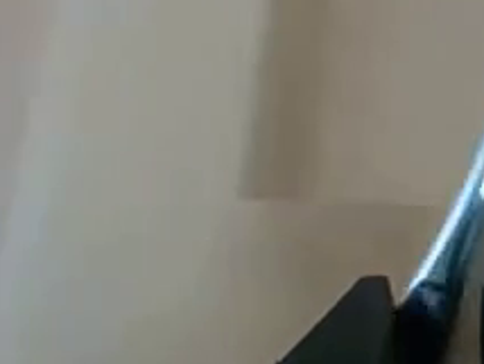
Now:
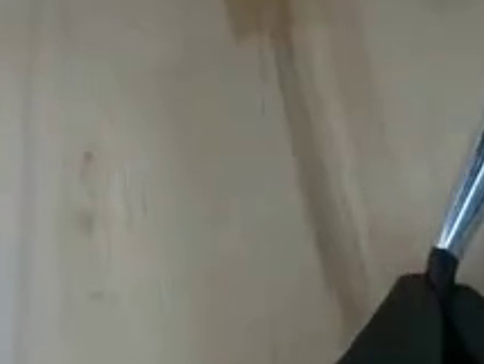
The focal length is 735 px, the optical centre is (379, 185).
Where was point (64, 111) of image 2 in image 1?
out of view
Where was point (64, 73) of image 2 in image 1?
out of view
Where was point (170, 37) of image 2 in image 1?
out of view
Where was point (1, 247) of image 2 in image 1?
out of view
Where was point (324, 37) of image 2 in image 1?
out of view
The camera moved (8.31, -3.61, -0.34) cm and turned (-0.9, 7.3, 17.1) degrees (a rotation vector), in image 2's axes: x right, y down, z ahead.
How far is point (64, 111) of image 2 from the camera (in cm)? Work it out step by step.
Match in image 1: out of view, so can't triangulate
Depth by eye: about 12.8 cm
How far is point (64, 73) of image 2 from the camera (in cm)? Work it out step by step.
Match in image 1: out of view, so can't triangulate
Depth by eye: about 13.0 cm
